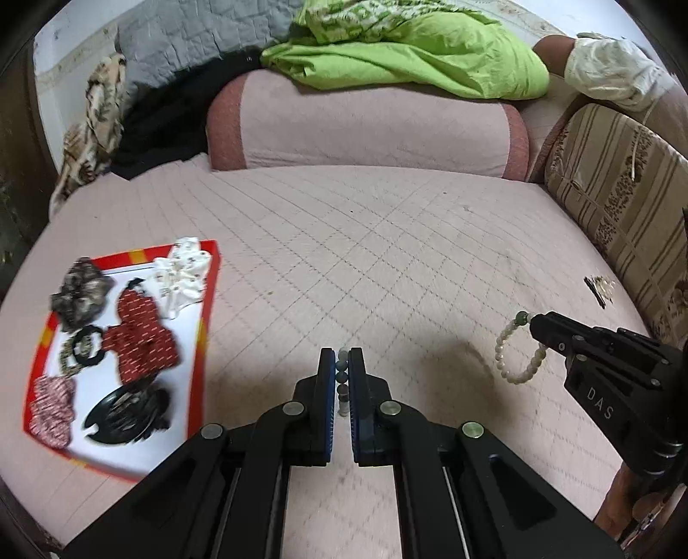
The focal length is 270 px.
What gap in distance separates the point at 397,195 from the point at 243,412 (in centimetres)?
38.2

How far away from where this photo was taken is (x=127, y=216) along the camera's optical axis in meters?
0.362

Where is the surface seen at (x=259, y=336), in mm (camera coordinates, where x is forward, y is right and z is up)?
(243, -80, -47)

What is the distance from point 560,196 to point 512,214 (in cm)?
27.6

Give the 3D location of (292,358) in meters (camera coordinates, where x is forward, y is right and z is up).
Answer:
(0.231, -0.046, -0.064)

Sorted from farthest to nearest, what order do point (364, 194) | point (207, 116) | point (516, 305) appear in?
point (207, 116)
point (364, 194)
point (516, 305)

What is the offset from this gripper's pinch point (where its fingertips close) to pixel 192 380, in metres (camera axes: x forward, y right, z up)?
(0.046, -0.119, -0.039)

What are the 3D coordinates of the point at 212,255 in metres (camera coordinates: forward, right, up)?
(0.264, -0.143, 0.036)

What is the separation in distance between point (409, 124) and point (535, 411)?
1.799 feet

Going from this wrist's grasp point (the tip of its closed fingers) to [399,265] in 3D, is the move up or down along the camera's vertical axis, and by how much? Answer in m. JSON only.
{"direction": "up", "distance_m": 0.061}

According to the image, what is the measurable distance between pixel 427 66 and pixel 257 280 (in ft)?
1.786

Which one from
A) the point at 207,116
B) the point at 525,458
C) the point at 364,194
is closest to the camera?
the point at 525,458

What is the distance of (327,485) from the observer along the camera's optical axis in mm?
158

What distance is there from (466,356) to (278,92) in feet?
1.858

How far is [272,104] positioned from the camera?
0.431m

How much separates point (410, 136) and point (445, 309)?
15.96 inches

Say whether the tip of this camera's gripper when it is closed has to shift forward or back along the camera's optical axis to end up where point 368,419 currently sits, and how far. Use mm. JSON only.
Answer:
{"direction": "back", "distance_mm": 56}

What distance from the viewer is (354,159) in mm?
519

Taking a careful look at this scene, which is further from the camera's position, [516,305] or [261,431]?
[516,305]

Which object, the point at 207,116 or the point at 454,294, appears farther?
the point at 207,116

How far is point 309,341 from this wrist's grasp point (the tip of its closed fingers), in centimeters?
11.9

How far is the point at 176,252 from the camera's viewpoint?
0.783 feet

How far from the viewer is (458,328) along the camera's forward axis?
260 millimetres

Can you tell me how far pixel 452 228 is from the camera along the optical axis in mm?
368

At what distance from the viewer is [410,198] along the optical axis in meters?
0.411

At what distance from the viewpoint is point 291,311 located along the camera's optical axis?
0.264m

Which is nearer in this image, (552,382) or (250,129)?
(552,382)
